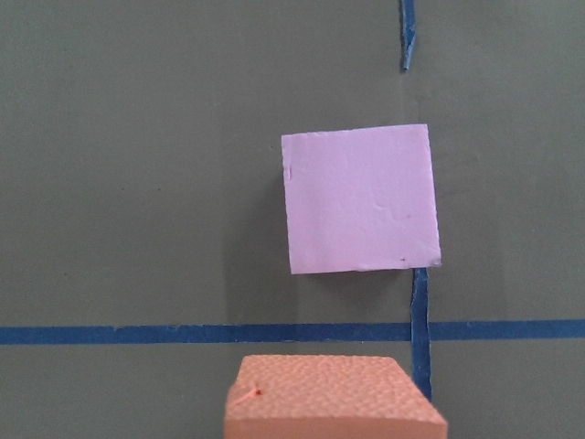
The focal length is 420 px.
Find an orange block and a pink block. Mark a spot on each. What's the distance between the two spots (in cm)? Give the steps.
Orange block: at (334, 399), depth ~ 10.3 cm
Pink block: at (361, 198), depth ~ 17.8 cm
Difference in the image plane ~ 5.6 cm
Depth difference = 17.8 - 10.3 = 7.5 cm
Straight-line distance = sqrt(difference in the image plane**2 + depth difference**2) = sqrt(5.6**2 + 7.5**2) = 9.4 cm
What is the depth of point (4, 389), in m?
0.235
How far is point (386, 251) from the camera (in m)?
0.175
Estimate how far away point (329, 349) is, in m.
0.230
